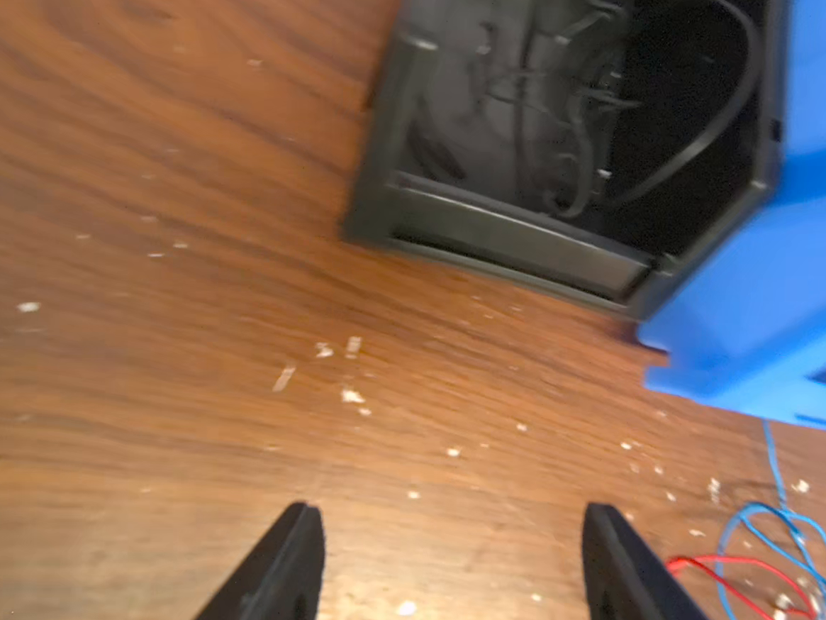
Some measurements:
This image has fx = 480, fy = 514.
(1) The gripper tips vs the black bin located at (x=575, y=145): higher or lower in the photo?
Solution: Lower.
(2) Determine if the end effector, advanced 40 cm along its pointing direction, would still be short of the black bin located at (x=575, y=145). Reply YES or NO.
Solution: NO.
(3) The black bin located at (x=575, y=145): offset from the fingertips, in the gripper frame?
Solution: 5.8 cm to the right, 2.8 cm up, 14.6 cm forward.
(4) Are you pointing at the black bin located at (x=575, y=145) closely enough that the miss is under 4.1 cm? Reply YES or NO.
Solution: NO.
